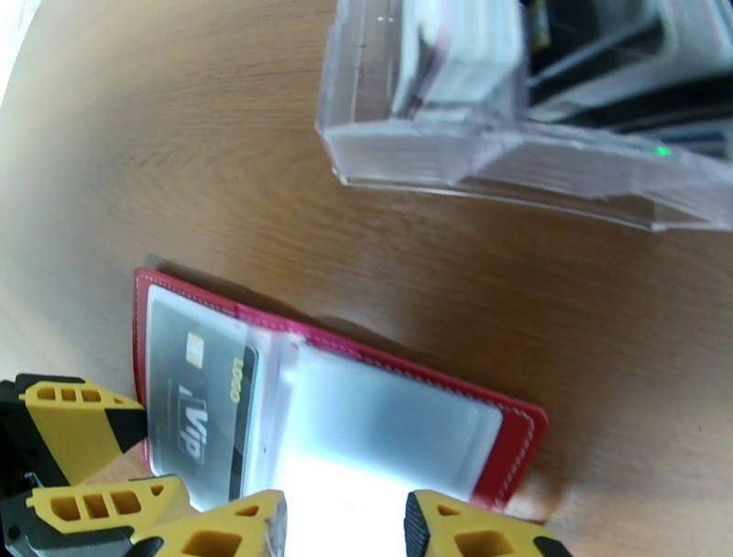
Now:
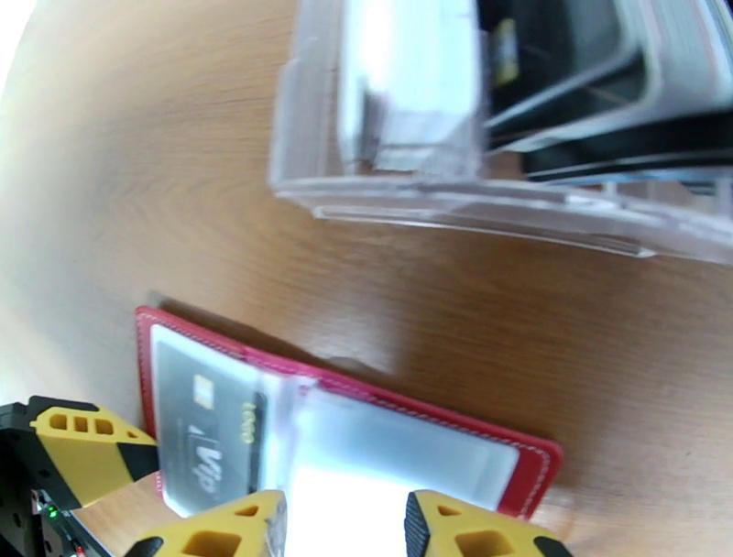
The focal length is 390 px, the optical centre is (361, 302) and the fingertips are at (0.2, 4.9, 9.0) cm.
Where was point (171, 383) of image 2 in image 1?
[164, 343]
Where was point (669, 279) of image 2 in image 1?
[680, 254]
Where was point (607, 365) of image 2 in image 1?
[619, 334]
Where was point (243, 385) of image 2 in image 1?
[233, 340]
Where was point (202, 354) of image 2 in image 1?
[195, 312]
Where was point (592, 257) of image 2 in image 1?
[608, 230]
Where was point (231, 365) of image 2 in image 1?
[223, 322]
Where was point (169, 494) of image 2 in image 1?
[155, 461]
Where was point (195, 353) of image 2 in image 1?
[189, 310]
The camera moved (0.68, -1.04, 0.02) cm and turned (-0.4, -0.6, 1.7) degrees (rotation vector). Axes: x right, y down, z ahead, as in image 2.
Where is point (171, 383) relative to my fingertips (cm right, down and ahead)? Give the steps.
Match in image 1: (164, 343)
Lens distortion: too large to triangulate
Depth ~ 13.3 cm
Right of the camera ~ -7.3 cm
Down from the camera ~ 3.1 cm
Offset = (right, down, depth) - fingertips = (-7.3, 3.1, 13.3) - (0.2, 4.9, 9.0) = (-7.5, -1.8, 4.3) cm
Between the fingers? no
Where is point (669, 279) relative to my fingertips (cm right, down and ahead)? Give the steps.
Match in image 1: (680, 254)
Lens distortion: too large to triangulate
Depth ~ 7.6 cm
Right of the camera ~ 8.2 cm
Down from the camera ~ -0.6 cm
Offset = (right, down, depth) - fingertips = (8.2, -0.6, 7.6) - (0.2, 4.9, 9.0) = (8.0, -5.5, -1.4) cm
Between the fingers? no
